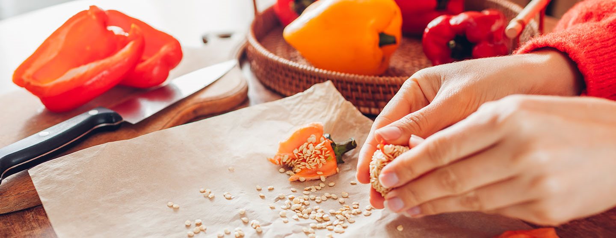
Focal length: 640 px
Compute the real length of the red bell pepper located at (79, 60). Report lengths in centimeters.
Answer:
10.4
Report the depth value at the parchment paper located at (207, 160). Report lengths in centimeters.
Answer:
45.4
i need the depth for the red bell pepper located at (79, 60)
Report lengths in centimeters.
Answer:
54.0
